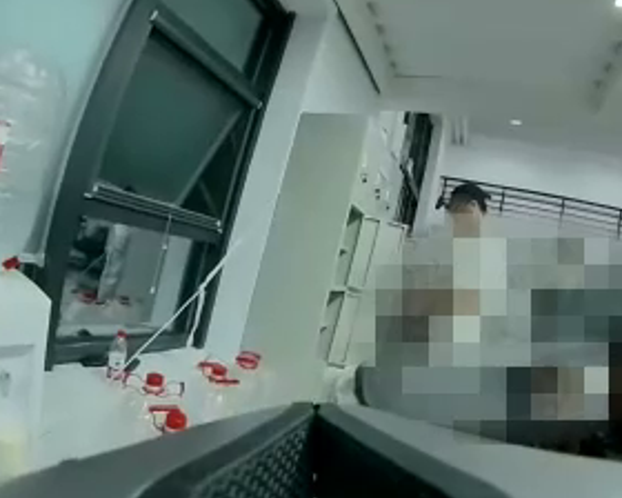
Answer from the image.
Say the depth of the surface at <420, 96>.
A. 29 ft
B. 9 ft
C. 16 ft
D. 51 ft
B.
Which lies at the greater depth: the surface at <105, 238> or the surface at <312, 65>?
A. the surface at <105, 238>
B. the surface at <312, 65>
B.
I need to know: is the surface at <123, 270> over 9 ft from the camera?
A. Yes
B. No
B.
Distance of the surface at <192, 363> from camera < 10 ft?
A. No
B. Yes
B.
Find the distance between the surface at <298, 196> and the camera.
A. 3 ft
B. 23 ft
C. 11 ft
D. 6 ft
D.
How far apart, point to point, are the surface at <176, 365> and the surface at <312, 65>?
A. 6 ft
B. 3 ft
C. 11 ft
A.
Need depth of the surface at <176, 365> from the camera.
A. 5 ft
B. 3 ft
A.
